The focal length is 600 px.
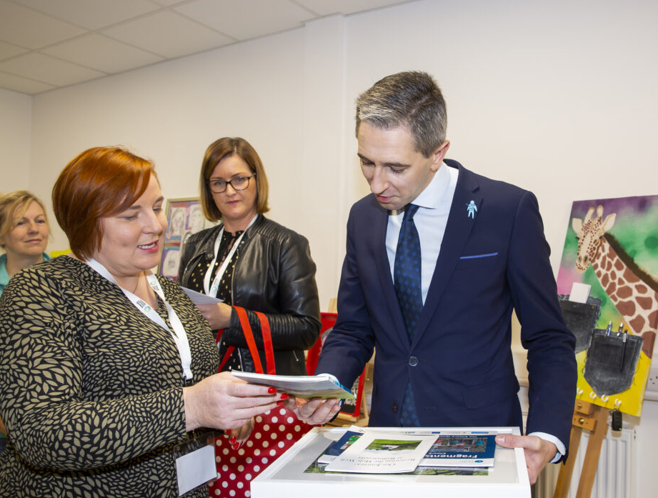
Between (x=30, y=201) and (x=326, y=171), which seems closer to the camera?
(x=30, y=201)

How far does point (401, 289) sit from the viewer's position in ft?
5.20

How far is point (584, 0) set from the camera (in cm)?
315

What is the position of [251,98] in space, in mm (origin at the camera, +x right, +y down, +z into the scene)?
(-587, -1132, 4548)

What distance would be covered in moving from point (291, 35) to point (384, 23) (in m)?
0.78

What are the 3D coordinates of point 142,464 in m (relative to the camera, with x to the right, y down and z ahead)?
(-0.45, 0.51, 1.44)

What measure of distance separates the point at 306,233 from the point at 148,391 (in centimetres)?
273

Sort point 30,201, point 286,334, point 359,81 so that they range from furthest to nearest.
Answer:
point 359,81 → point 30,201 → point 286,334

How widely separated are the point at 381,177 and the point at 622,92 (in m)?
2.12

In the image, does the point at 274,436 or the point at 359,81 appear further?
the point at 359,81

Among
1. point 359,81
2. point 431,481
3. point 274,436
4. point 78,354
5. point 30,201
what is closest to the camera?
point 431,481

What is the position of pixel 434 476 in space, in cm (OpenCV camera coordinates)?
(18, 39, 104)

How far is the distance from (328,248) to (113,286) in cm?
251

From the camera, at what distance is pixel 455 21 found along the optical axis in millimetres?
3574

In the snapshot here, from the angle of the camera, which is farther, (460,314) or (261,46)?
(261,46)

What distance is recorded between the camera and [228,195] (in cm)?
260

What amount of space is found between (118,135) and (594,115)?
4035 mm

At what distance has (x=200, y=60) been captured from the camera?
4.86 meters

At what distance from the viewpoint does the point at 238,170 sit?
2.61 metres

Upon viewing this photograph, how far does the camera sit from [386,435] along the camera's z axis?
1.36 m

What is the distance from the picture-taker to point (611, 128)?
10.0 ft

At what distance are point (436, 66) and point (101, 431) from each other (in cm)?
303

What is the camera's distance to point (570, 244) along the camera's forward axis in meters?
2.92
